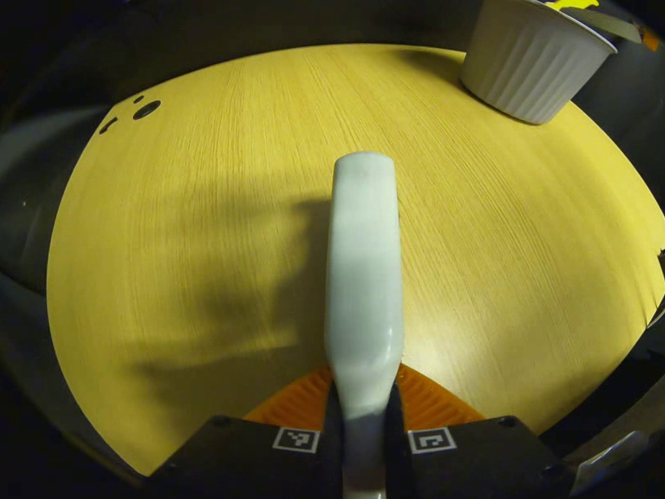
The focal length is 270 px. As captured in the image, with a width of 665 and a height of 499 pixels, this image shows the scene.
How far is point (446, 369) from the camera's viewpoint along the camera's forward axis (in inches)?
5.91

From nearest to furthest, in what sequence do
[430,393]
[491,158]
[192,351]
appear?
[430,393] → [192,351] → [491,158]

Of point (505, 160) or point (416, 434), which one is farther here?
point (505, 160)

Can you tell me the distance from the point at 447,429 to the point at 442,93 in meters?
0.384

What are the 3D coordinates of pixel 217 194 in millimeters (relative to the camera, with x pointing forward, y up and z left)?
(199, 51, 96)

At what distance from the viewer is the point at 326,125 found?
0.752 ft

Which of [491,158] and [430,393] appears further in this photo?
[491,158]

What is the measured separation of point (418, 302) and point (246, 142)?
0.716 ft

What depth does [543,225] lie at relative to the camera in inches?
7.59

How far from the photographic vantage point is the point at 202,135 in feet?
0.744

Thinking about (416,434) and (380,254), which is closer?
(416,434)

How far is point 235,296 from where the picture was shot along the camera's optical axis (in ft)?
0.555

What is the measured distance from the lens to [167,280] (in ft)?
0.565

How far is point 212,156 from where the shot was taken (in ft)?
0.705

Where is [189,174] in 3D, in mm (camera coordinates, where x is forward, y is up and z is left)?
(207, 77, 134)

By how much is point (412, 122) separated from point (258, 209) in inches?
7.36

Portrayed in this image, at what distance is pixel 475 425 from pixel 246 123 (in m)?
0.311

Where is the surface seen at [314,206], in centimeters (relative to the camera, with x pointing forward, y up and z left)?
(19.5, 3.7, 1.4)

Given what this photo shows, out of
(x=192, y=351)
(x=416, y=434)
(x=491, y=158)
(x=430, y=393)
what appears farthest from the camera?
(x=491, y=158)

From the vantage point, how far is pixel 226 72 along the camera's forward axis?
0.277 m

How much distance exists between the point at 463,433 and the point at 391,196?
0.121 metres

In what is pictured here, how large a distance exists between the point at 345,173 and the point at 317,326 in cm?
10.8

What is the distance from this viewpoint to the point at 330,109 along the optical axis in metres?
0.240
